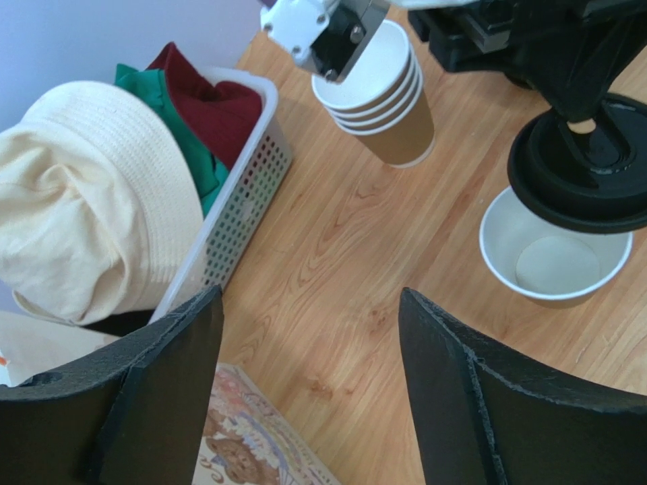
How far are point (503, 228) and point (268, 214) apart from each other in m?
0.289

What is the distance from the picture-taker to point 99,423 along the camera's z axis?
6.2 centimetres

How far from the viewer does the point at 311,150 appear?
1.768ft

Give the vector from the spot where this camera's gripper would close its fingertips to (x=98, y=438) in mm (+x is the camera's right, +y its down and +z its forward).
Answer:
(-28, 8, -87)

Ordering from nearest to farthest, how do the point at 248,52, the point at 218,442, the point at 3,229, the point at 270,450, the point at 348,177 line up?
the point at 218,442 → the point at 270,450 → the point at 3,229 → the point at 348,177 → the point at 248,52

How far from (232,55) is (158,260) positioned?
1.253 feet

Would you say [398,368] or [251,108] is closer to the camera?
[398,368]

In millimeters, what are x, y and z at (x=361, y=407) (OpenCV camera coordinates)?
(35, 152, 401)

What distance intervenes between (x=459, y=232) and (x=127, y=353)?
369mm

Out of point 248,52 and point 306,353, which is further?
point 248,52

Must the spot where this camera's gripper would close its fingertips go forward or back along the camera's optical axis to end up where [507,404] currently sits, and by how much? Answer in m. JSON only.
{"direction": "back", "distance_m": 0.082}

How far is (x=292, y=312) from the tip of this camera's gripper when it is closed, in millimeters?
329

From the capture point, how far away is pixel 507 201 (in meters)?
0.317

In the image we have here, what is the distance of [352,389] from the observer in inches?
16.18

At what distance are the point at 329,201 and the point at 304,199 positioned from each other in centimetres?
3.7

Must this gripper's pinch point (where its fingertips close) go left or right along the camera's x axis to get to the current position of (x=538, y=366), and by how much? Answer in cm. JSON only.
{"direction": "right", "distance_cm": 4.6}

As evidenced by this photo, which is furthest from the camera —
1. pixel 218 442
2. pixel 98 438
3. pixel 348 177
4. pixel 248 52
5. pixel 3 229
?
pixel 248 52

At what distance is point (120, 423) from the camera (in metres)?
0.069

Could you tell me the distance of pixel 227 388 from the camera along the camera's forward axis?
0.401 m

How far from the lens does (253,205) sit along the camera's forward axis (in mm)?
495

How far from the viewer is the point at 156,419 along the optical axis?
0.085 m

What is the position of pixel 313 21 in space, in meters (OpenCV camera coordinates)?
(-0.004, -0.081, 0.160)

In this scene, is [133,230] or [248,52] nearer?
[133,230]

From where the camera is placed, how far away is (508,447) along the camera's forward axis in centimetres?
6.7

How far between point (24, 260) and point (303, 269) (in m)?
0.268

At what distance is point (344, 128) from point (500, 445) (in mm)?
350

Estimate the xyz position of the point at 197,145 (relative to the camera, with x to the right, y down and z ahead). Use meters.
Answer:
(-0.127, -0.098, 0.440)
